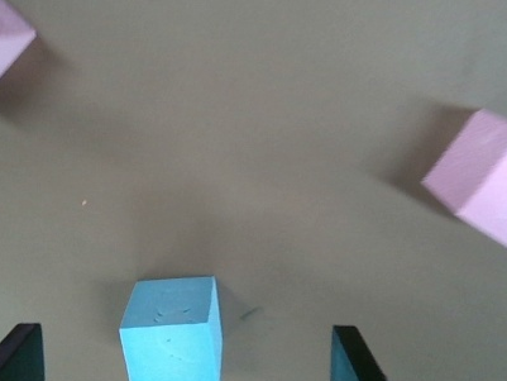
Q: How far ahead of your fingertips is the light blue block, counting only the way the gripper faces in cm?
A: Approximately 15.4 centimeters.
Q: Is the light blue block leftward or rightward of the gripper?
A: Left.
